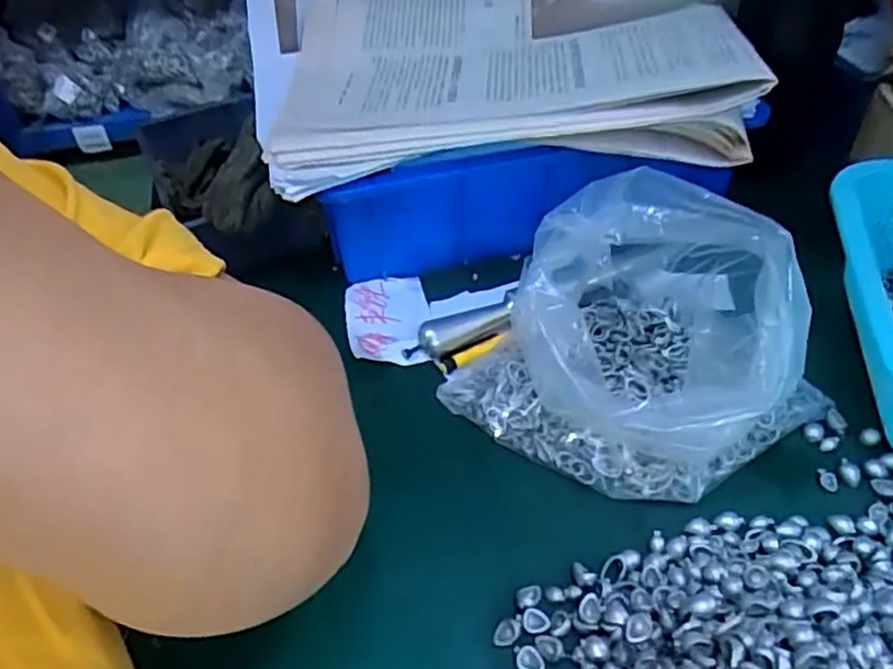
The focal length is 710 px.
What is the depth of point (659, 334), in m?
0.321
